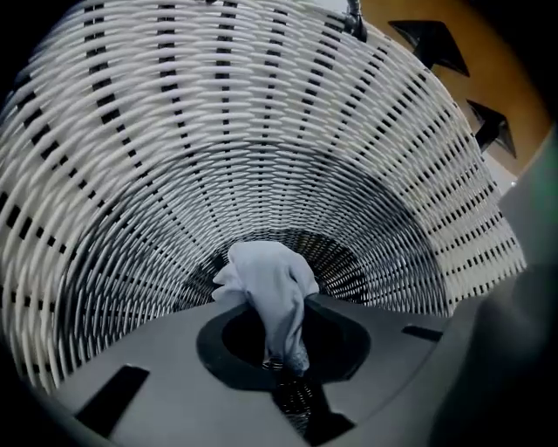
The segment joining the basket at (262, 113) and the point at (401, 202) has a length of 8 in.
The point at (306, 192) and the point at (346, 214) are 3 in apart.
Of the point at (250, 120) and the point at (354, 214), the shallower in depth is the point at (250, 120).
